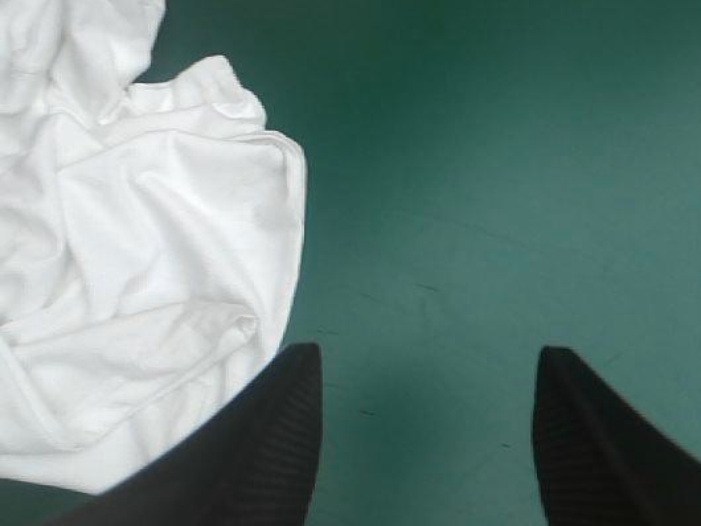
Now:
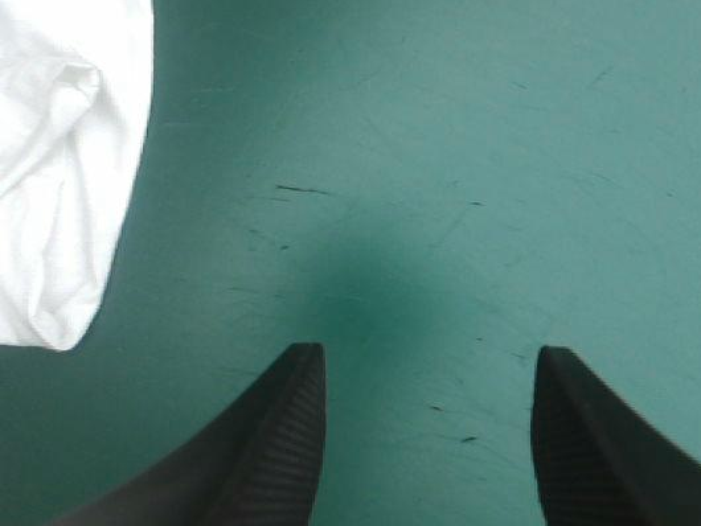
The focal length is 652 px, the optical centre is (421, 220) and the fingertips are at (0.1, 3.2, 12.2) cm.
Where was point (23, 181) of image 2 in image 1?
[184, 384]
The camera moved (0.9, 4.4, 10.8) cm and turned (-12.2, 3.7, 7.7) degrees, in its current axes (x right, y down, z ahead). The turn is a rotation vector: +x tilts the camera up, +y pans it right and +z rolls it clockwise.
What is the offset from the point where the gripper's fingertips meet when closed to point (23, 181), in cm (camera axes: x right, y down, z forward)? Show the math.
Same point in image 1: (184, 384)
Lens distortion: small
Without the rotation = (184, 384) rotated by (12.2, -3.7, -7.7) degrees = (159, 277)
Disparity in x = 159 − 23 = 136 px
Pixels from centre = 159 − 421 = -262 px
Depth = (focal length × move right − pixels from centre × move ahead) / disparity = (652 × 0.9 − (-262) × 10.8) / 136 = (586.8 − (-2829.6)) / 136 = 3416.4 / 136 = 25.1 cm
Right of the camera = (x − centre x) × depth / focal length = (23 − 421) × 25.1 / 652 = -15.3 cm
Down from the camera = (y − centre y) × depth / focal length = (181 − 220) × 25.1 / 652 = -1.5 cm
From the fingertips = (right, down, depth) − fingertips = (-15.3, -1.5, 25.1) − (0.1, 3.2, 12.2) = (-15.4, -4.7, 12.9) cm
If I closed now, would that point be between the fingertips? no
